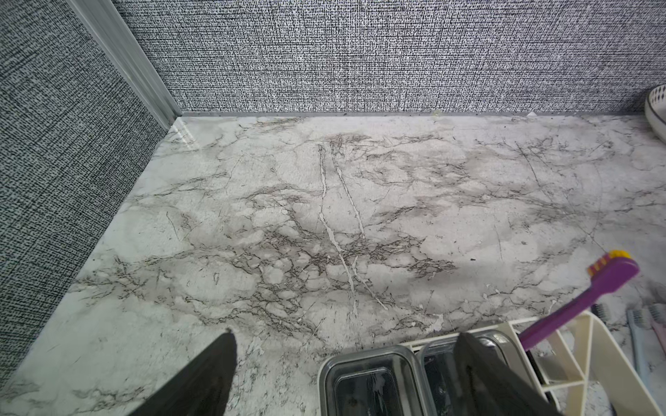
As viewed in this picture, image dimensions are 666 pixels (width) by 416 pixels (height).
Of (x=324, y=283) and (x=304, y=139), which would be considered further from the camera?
(x=304, y=139)

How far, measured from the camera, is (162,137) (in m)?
0.498

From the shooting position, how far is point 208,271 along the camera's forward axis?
32.7 cm

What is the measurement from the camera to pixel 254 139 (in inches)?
18.17

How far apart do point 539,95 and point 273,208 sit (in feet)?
1.909

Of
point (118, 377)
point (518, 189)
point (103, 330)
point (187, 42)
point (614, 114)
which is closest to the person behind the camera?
point (118, 377)

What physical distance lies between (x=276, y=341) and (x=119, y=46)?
1.826ft

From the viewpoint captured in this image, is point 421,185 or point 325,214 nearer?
point 325,214

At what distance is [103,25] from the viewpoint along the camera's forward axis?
39.8cm

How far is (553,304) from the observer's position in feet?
0.963

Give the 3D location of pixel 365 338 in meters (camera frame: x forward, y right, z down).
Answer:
(0.281, 0.030, 0.143)

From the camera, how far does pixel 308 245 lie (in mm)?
344

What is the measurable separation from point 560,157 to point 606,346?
358 mm

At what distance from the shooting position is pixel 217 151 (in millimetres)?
447

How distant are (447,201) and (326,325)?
25.6cm

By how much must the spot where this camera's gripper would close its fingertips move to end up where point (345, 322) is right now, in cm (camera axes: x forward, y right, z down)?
(19.5, 0.7, 7.9)

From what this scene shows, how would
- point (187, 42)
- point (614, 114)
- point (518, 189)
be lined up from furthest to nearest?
point (614, 114), point (187, 42), point (518, 189)

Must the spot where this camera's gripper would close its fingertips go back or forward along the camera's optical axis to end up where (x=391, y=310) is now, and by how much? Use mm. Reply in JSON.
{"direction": "forward", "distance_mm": 200}

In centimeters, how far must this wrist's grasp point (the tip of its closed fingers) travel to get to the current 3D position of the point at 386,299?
22.3

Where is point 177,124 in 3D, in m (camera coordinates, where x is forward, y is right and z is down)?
(0.491, -0.344, -0.173)

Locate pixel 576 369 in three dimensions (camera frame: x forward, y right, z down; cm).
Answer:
(16.7, 17.0, 10.6)

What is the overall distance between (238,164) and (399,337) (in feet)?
1.222

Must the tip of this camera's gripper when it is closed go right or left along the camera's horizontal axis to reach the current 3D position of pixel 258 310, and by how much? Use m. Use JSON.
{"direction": "left", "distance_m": 0.106}

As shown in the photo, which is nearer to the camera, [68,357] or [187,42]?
[68,357]

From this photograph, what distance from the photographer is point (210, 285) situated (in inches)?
12.50

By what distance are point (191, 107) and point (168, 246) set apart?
0.344 m

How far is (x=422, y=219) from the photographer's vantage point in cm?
36.2
